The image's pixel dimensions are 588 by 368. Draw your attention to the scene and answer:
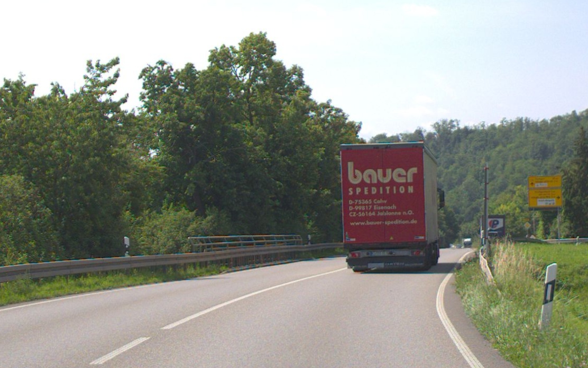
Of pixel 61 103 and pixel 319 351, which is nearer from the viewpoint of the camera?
pixel 319 351

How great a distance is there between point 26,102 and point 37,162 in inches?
115

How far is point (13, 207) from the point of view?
50.1 metres

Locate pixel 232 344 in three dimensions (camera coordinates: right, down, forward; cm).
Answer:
(-70, 184, 2080)

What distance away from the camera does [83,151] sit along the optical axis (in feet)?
177

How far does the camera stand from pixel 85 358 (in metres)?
18.7

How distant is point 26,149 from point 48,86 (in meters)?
3.16

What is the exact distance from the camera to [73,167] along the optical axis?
178 feet

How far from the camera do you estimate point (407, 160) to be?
5437cm

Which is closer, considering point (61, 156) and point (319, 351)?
point (319, 351)

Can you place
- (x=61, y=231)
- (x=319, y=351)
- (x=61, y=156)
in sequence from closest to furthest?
1. (x=319, y=351)
2. (x=61, y=231)
3. (x=61, y=156)

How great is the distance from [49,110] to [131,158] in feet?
9.88

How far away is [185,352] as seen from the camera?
64.6 feet

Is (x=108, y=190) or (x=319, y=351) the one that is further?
(x=108, y=190)

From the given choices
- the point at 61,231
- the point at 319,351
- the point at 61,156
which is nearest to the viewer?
the point at 319,351

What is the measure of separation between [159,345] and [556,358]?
4.87 m

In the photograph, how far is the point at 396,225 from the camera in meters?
54.4

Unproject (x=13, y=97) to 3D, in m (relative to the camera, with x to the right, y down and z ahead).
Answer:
(-8.67, -2.64, 56.16)

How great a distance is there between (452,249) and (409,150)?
470 inches

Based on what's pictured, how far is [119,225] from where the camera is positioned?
2229 inches

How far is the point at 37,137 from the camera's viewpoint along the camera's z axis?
55.3 metres

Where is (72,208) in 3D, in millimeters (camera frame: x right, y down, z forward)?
(-6703, 730, 54934)

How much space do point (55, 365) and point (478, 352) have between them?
4879 millimetres
